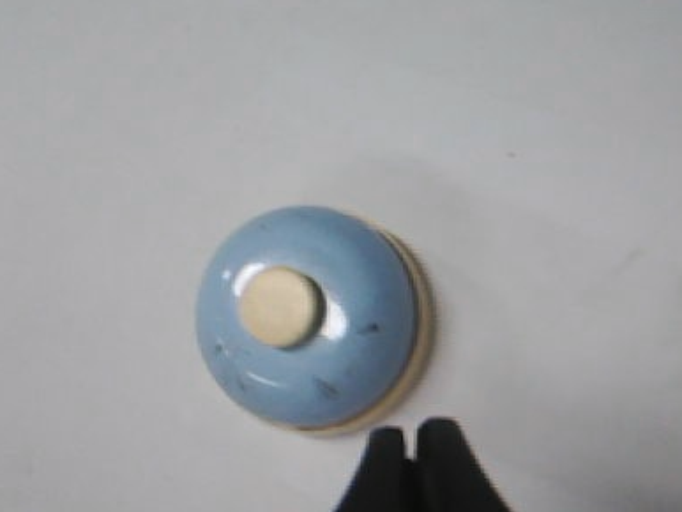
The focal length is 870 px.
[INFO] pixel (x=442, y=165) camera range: 0.259 metres
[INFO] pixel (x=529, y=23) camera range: 0.262 metres
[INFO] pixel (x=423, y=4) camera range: 0.271 metres
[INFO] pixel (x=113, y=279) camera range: 0.275 metres
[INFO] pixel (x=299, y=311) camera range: 0.215 metres
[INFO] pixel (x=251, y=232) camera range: 0.230 metres
